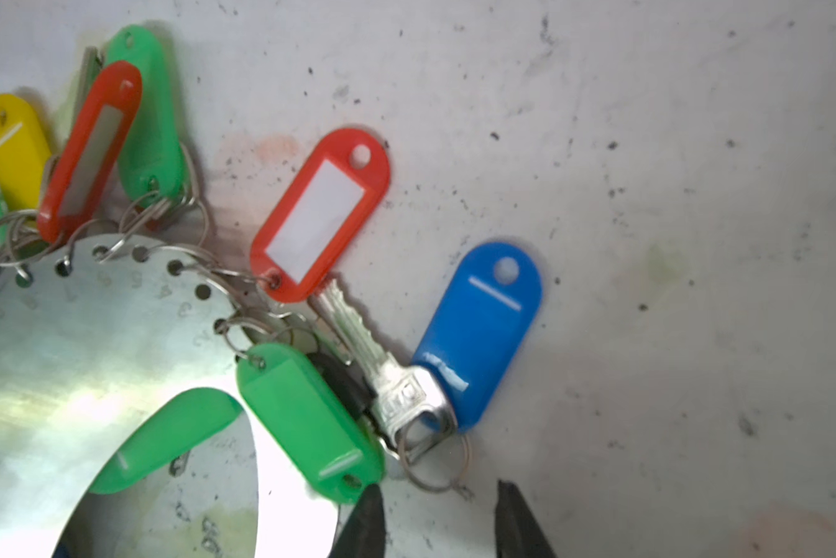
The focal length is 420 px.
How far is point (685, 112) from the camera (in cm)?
9.5
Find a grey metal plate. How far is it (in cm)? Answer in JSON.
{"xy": [74, 356], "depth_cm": 11.0}
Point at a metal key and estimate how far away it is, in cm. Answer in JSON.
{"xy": [410, 394], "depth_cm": 10.9}
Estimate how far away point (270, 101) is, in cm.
11.7
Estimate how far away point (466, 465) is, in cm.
11.0
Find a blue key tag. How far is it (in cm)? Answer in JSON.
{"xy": [489, 303], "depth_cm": 10.3}
